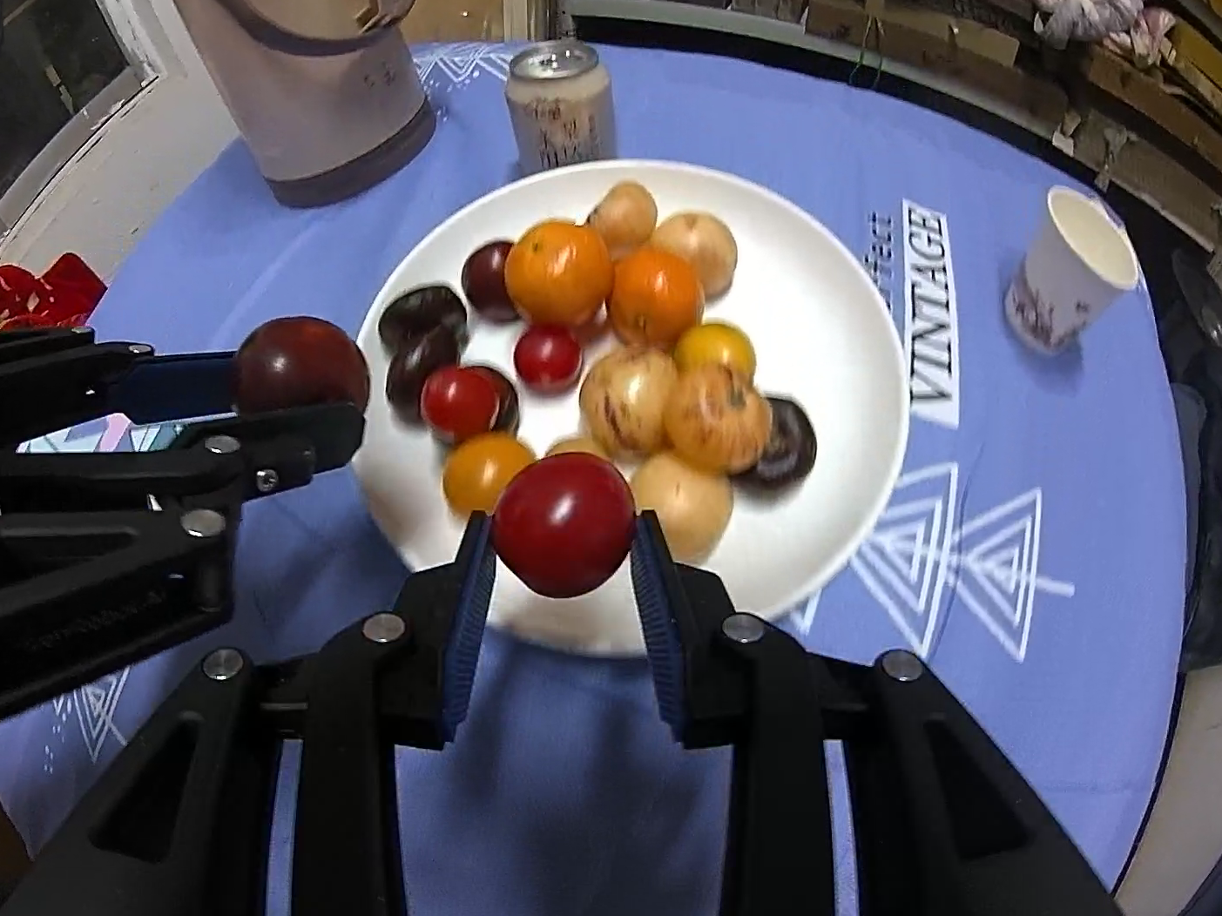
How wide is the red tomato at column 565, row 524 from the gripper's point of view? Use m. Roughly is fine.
0.03 metres
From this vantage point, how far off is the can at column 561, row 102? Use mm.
272 millimetres
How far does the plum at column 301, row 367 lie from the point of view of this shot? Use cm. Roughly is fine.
13 centimetres
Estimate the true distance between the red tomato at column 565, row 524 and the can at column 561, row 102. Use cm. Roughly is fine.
25 centimetres
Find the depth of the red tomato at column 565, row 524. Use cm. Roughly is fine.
11 centimetres
